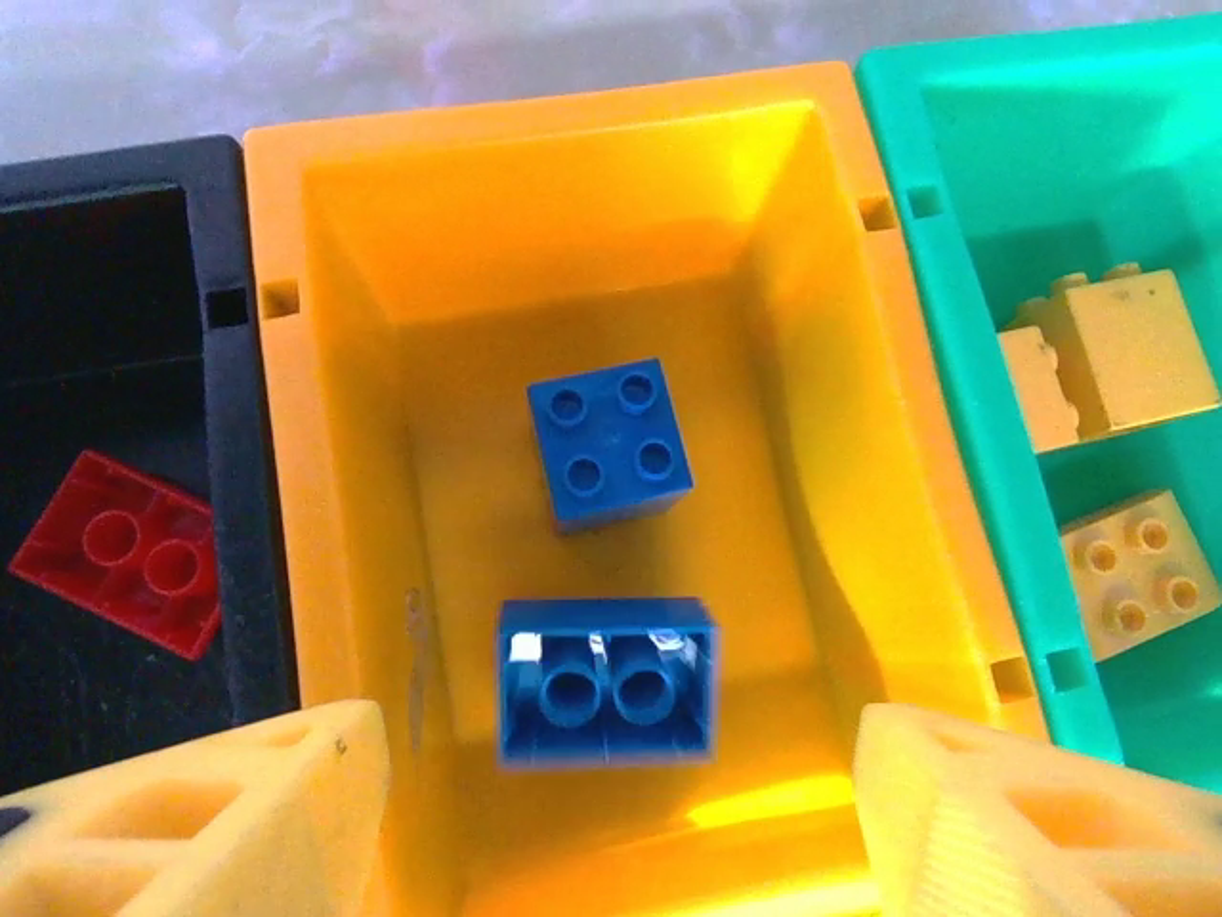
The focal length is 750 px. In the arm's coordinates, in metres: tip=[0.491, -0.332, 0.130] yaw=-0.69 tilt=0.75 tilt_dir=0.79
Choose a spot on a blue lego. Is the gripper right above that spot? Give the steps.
Blue lego: at (606, 684)
Going straight down, the gripper lands at: (593, 669)
Offset right in the picture ≈ 0.003 m
Offset up in the picture ≈ -0.002 m
Picture right, in the arm's axes = (cos(yaw), sin(yaw)) = (cos(-0.69), sin(-0.69)) = (0.771, -0.637)
Picture up, in the arm's axes = (-sin(yaw), cos(yaw)) = (0.637, 0.771)
Move = offset right × picture right + offset up × picture up = 0.003 × (0.771, -0.637) + (-0.002) × (0.637, 0.771) = (0.001, -0.003) m
Target = tip + move = (0.491, -0.332) + (0.001, -0.003) = (0.492, -0.335) m
Distance to move = √(0.001² + (-0.003)²) = 0.003 m
Lined up (within 0.02 m)? 0.003 < 0.02, so yes
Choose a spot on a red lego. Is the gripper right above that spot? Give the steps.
Red lego: at (119, 554)
Going straight down, the gripper lands at: (593, 669)
Offset right in the picture ≈ -0.111 m
Offset up in the picture ≈ 0.024 m
Picture right, in the arm's axes = (cos(yaw), sin(yaw)) = (cos(-0.69), sin(-0.69)) = (0.771, -0.637)
Picture up, in the arm's axes = (-sin(yaw), cos(yaw)) = (0.637, 0.771)
Move = offset right × picture right + offset up × picture up = -0.111 × (0.771, -0.637) + 0.024 × (0.637, 0.771) = (-0.070, 0.089) m
Target = tip + move = (0.491, -0.332) + (-0.070, 0.089) = (0.421, -0.243) m
Distance to move = √((-0.070)² + 0.089²) = 0.113 m
Lined up (within 0.02 m)? 0.113 ≥ 0.02, so no
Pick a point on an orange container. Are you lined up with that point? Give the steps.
Orange container: at (352, 442)
Going straight down, the gripper lands at: (593, 669)
Offset right in the picture ≈ -0.048 m
Offset up in the picture ≈ 0.042 m
Picture right, in the arm's axes = (cos(yaw), sin(yaw)) = (cos(-0.69), sin(-0.69)) = (0.771, -0.637)
Picture up, in the arm's axes = (-sin(yaw), cos(yaw)) = (0.637, 0.771)
Move = offset right × picture right + offset up × picture up = -0.048 × (0.771, -0.637) + 0.042 × (0.637, 0.771) = (-0.010, 0.063) m
Target = tip + move = (0.491, -0.332) + (-0.010, 0.063) = (0.481, -0.269) m
Distance to move = √((-0.010)² + 0.063²) = 0.064 m
Lined up (within 0.02 m)? 0.064 ≥ 0.02, so no
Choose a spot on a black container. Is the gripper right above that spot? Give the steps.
Black container: at (231, 381)
Going straight down, the gripper lands at: (593, 669)
Offset right in the picture ≈ -0.065 m
Offset up in the picture ≈ 0.049 m
Picture right, in the arm's axes = (cos(yaw), sin(yaw)) = (cos(-0.69), sin(-0.69)) = (0.771, -0.637)
Picture up, in the arm's axes = (-sin(yaw), cos(yaw)) = (0.637, 0.771)
Move = offset right × picture right + offset up × picture up = -0.065 × (0.771, -0.637) + 0.049 × (0.637, 0.771) = (-0.019, 0.079) m
Target = tip + move = (0.491, -0.332) + (-0.019, 0.079) = (0.472, -0.253) m
Distance to move = √((-0.019)² + 0.079²) = 0.081 m
Lined up (within 0.02 m)? 0.081 ≥ 0.02, so no
